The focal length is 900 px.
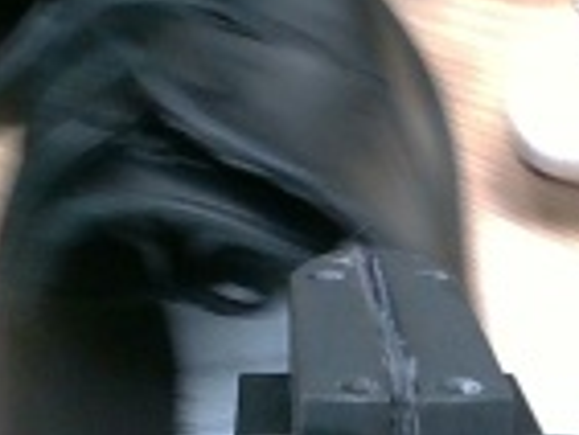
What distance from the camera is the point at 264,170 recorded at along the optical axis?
5.88 inches

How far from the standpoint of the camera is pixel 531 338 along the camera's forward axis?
0.212m

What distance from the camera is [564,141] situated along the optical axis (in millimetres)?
207

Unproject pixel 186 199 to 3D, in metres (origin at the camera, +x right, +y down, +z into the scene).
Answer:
(-0.017, -0.003, 0.150)

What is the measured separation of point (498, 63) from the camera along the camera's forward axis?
0.846 feet

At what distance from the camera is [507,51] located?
25.9 cm

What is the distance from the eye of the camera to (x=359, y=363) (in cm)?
8.5

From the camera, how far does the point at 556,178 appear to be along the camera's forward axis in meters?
0.233

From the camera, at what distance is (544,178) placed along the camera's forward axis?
0.234m

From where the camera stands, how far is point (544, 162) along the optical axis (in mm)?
211
